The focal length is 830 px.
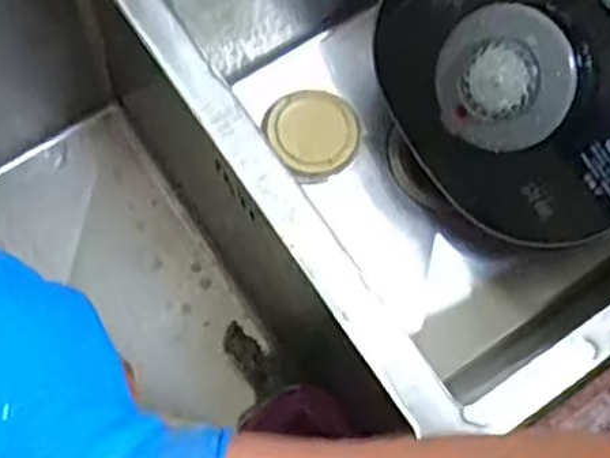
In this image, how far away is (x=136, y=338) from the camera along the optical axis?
0.660 m

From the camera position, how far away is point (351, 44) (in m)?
0.742

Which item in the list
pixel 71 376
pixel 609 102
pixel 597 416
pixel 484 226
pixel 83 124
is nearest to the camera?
pixel 71 376

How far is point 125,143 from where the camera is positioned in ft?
2.356

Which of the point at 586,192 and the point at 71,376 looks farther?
the point at 586,192

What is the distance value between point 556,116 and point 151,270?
33.6 centimetres

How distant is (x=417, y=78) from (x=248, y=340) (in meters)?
0.248

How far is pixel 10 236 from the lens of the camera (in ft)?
2.254

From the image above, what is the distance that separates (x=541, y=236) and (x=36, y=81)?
1.405 ft

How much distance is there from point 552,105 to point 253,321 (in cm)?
28.1

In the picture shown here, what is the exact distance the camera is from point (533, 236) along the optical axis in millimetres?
637

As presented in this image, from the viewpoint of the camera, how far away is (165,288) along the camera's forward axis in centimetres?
67.8

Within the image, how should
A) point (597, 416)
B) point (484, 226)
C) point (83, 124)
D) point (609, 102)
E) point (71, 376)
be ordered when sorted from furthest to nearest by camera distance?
point (83, 124), point (484, 226), point (609, 102), point (597, 416), point (71, 376)

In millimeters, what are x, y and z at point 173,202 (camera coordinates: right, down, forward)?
(-111, -22, 702)

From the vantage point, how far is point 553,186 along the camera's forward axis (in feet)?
2.019

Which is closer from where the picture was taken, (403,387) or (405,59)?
(403,387)

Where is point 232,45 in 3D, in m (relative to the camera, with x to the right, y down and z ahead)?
(-0.060, -0.150, 0.680)

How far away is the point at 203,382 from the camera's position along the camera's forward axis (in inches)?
25.32

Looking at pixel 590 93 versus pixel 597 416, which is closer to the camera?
pixel 597 416

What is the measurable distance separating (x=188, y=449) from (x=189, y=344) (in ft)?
1.197

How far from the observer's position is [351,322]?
1.554 feet

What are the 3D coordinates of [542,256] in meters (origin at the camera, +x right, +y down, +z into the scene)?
(0.181, 0.021, 0.638)

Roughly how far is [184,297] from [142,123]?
155 millimetres
